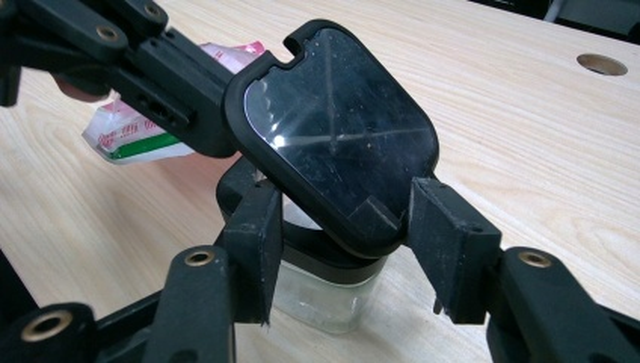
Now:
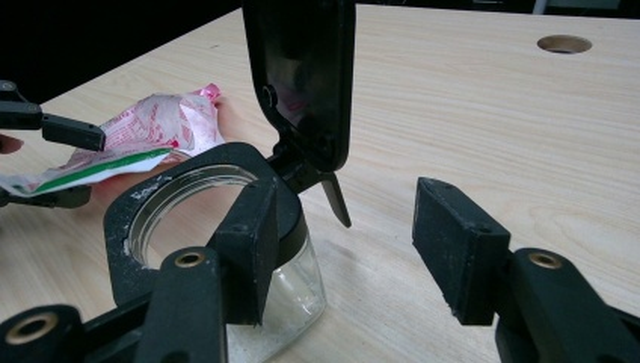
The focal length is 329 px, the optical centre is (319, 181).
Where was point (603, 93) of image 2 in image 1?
[637, 119]
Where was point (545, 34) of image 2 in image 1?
[584, 50]
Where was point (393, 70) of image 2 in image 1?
[439, 60]
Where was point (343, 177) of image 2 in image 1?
hidden
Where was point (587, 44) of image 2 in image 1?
[623, 69]
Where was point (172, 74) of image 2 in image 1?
[205, 22]
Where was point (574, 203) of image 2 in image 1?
[612, 219]
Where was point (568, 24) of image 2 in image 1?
[605, 45]
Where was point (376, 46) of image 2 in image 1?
[420, 32]
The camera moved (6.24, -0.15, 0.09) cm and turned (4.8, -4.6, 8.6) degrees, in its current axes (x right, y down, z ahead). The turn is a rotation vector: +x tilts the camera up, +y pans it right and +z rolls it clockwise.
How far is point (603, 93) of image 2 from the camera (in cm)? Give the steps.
In image 1: (637, 119)
Lens distortion: small
With the camera's turn undone = (637, 119) rotated by (-4.8, 4.6, -8.6) degrees = (673, 91)
Parallax in x = 673 - 603 = 70 px
Pixels from centre = 673 - 319 = 354 px
Depth = (focal length * move right - pixels from centre * move ahead) / parallax = (329 * 6.24 - 354 * 0.09) / 70 = (2052.96 - 31.86) / 70 = 2021.1 / 70 = 28.9 cm
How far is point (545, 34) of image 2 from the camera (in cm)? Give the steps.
In image 1: (584, 50)
Lens distortion: small
With the camera's turn undone = (584, 50) rotated by (-4.8, 4.6, -8.6) degrees = (598, 32)
Parallax in x = 598 - 545 = 53 px
Pixels from centre = 598 - 319 = 279 px
Depth = (focal length * move right - pixels from centre * move ahead) / parallax = (329 * 6.24 - 279 * 0.09) / 53 = (2052.96 - 25.11) / 53 = 2027.85 / 53 = 38.3 cm
